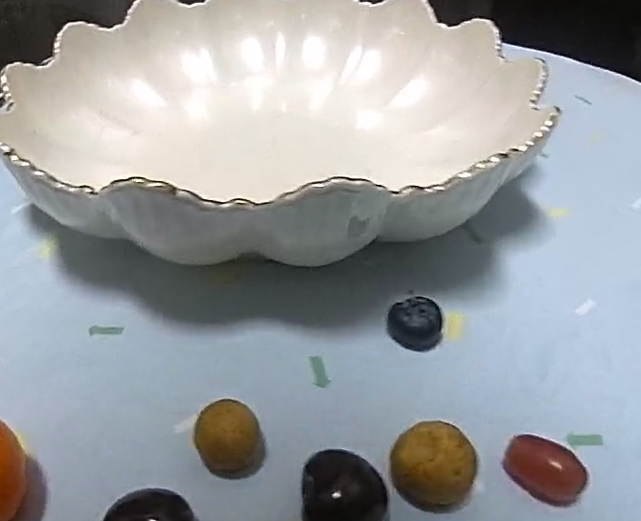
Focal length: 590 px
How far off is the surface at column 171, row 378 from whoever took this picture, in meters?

0.21

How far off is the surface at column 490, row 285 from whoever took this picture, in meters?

0.26

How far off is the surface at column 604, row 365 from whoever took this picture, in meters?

0.22

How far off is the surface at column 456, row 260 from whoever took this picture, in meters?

0.27

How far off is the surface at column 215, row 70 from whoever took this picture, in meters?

0.39

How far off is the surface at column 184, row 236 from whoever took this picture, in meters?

0.21

